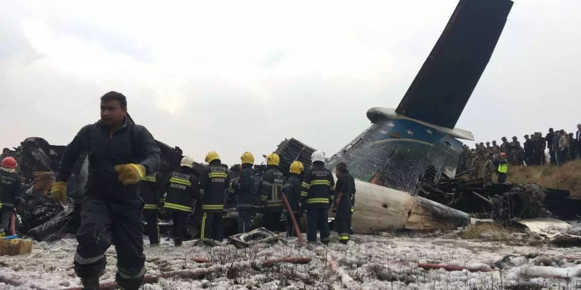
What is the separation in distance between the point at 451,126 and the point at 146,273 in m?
9.65

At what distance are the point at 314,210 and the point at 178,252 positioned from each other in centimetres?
240

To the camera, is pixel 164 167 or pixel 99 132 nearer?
pixel 99 132

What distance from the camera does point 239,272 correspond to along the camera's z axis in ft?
14.9

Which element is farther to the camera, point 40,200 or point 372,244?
point 40,200

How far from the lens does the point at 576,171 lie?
58.0ft

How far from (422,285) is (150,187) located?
5030 mm

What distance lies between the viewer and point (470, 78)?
11.3 metres

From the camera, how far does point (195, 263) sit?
5238 mm

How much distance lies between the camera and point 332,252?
5.97 m

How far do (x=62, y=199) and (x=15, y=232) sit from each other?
6474mm

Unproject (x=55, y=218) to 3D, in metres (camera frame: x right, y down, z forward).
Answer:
(-4.40, 1.38, 8.51)

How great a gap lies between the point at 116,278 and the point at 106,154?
0.97 m

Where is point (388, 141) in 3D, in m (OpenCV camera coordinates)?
(2.41, -0.09, 11.23)

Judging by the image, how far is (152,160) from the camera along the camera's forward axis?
3512mm

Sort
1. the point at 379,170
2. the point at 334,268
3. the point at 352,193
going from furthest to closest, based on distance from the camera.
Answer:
the point at 379,170
the point at 352,193
the point at 334,268

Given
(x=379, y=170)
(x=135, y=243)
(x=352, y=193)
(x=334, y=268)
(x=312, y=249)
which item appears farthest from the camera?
(x=379, y=170)

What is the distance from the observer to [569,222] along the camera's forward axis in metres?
12.7

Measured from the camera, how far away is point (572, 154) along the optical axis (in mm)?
18906

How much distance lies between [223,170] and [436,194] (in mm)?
5974

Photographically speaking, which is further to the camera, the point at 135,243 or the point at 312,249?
the point at 312,249

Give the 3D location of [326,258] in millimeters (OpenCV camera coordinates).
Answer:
(418, 1329, 5309)

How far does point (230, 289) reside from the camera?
12.5 feet
